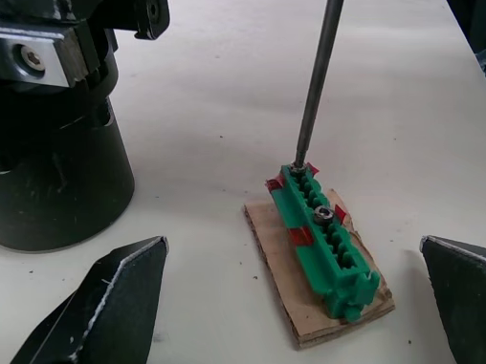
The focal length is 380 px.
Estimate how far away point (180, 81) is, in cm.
17.7
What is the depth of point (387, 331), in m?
0.092
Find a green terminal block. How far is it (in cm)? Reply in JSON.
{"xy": [339, 274], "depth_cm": 8.4}
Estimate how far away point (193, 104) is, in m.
0.163
